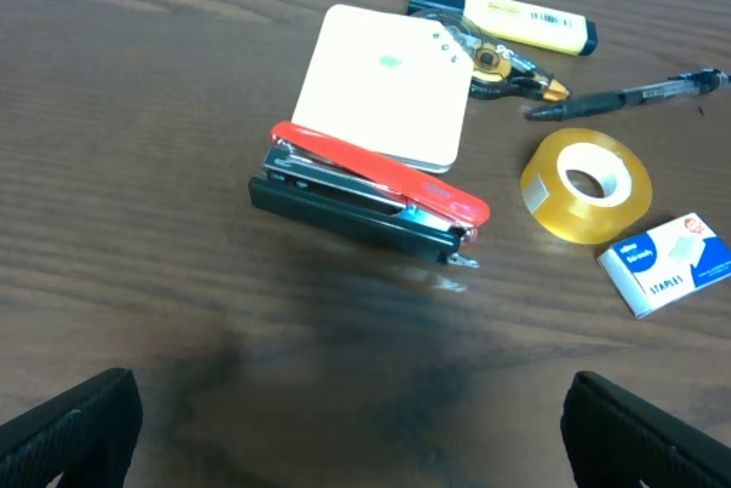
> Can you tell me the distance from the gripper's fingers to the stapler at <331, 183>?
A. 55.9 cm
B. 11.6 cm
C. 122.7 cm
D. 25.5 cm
B.
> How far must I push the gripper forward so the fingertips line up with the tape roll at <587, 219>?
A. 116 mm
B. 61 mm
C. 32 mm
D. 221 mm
A.
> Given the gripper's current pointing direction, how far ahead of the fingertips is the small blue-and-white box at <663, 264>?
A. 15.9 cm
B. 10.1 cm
B.
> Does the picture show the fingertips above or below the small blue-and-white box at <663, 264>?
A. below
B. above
A.
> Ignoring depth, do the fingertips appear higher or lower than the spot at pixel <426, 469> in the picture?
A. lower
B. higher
B.
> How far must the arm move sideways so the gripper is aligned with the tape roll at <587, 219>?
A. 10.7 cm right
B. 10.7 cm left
A.
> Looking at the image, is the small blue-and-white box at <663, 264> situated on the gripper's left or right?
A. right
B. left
A.
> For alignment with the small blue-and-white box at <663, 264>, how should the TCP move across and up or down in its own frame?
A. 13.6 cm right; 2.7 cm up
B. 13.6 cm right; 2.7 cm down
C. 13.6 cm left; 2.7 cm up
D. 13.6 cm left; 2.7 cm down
B.
